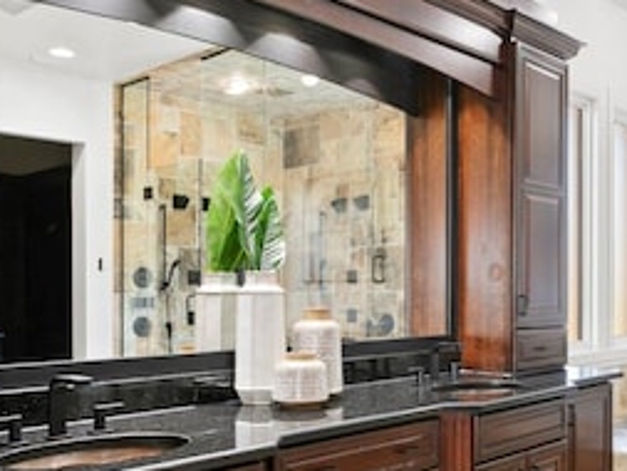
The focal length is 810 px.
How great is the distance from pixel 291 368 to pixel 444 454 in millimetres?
561

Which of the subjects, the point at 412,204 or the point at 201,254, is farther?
the point at 412,204

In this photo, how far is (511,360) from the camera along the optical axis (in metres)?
3.12

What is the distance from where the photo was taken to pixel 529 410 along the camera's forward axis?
277 cm

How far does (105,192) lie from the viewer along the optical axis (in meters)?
2.45

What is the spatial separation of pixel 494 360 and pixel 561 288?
1.61ft

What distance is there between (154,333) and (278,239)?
1.70 ft

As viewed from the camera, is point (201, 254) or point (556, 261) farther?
point (556, 261)

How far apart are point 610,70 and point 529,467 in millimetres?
2556

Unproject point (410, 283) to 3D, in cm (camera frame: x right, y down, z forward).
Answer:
(40, 20, 332)

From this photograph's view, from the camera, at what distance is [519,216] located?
3.15m

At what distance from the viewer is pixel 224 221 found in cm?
263

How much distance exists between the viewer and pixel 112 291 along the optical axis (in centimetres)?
246

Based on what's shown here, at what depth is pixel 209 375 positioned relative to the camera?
2599mm

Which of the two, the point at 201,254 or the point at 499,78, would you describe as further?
the point at 499,78

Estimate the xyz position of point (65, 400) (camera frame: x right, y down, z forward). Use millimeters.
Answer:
(-593, 413, 2154)

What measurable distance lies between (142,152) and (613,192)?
2.88m

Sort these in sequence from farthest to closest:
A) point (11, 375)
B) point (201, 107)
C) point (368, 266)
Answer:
point (368, 266), point (201, 107), point (11, 375)

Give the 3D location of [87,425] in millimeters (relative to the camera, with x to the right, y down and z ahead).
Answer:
(-578, 507, 2288)

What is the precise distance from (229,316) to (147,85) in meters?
0.73

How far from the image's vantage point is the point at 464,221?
3312mm

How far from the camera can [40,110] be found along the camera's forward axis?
238 centimetres

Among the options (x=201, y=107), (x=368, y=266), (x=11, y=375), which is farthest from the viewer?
(x=368, y=266)
